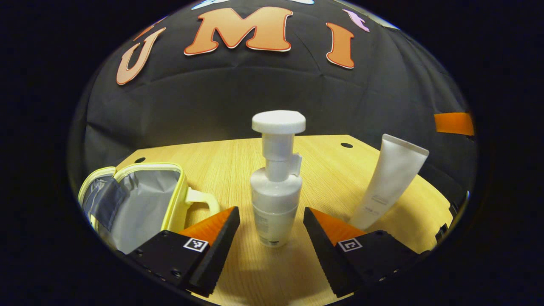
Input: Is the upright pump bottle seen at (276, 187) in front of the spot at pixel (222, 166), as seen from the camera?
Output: yes
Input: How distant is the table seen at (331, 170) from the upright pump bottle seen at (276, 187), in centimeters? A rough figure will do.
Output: 27 cm
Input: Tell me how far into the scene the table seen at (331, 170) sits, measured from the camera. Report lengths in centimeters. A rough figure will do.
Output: 32 cm
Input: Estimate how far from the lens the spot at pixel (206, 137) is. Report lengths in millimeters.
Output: 494 mm
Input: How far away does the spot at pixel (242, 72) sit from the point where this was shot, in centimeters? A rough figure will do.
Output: 37 cm
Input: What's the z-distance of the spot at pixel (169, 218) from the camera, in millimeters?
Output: 119 mm
